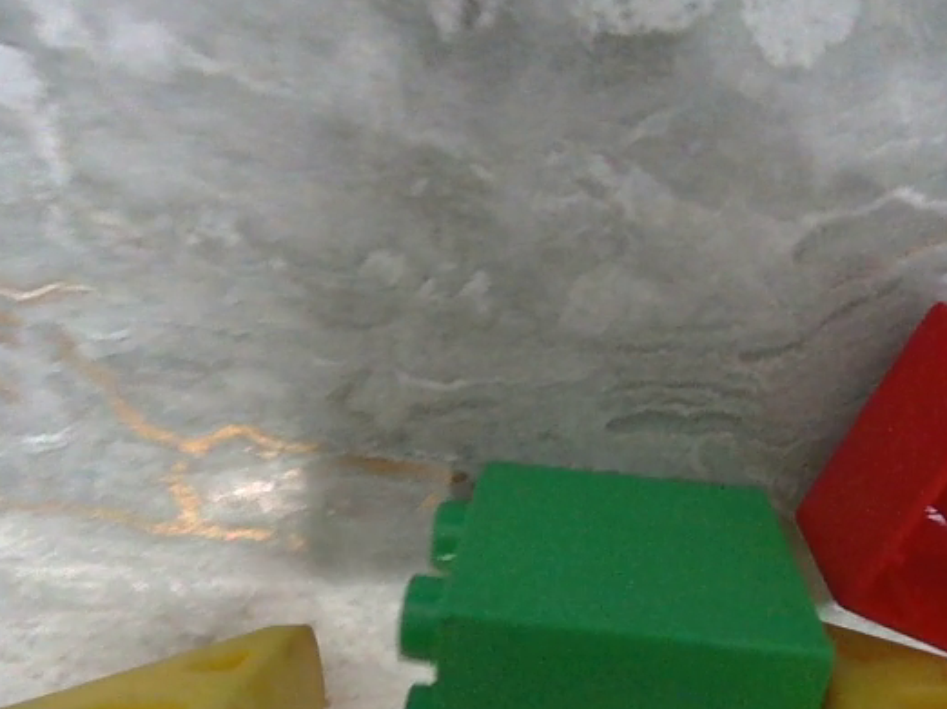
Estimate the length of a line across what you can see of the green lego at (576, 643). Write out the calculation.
Actual span ≈ 4.4 cm
Endpoints: (400, 643), (829, 643)
Span in pixels = 829 − 400 = 429 px
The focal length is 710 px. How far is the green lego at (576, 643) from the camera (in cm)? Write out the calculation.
Depth = focal length × actual span ÷ span in pixels = 710 × 4.4 ÷ 429 = 7.3 cm
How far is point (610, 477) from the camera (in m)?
0.094
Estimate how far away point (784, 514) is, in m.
0.097
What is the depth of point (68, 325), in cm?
9.4
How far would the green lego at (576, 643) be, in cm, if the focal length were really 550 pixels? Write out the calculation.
Depth = focal length × actual span ÷ span in pixels = 550 × 4.4 ÷ 429 = 5.6 cm
